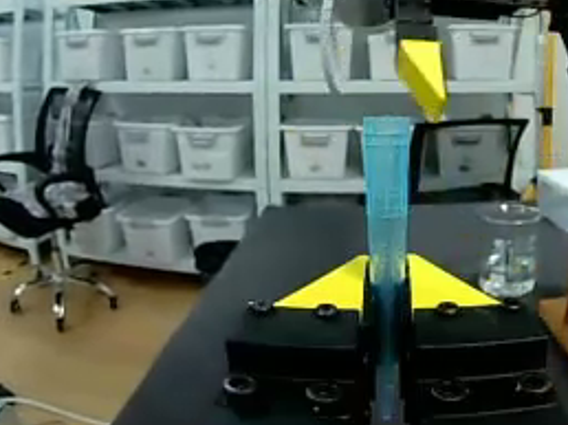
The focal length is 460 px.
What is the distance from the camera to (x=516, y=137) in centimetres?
139.9

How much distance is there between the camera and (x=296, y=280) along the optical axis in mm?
510

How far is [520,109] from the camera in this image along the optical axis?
1.98 m

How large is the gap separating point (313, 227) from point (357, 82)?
1.29 metres

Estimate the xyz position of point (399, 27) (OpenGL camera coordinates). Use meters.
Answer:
(0.058, 0.095, -0.219)

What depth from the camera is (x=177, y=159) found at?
82.97 inches

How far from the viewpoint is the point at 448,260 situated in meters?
0.53

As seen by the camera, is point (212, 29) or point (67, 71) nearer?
point (212, 29)

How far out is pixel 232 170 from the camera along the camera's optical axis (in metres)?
1.99

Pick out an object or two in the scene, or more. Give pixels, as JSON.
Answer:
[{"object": "thin blue tube", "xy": [386, 203]}]

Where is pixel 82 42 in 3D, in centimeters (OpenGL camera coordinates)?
(-99.7, 72.5, -197.3)

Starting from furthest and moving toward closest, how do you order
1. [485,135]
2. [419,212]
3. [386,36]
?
[386,36] → [485,135] → [419,212]

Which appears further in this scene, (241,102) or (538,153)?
(241,102)

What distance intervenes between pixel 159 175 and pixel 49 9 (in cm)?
105.8

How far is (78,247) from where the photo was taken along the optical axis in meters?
2.36

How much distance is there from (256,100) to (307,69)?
25.4 centimetres

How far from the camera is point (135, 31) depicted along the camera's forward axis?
1936 mm

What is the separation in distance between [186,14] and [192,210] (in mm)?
1023
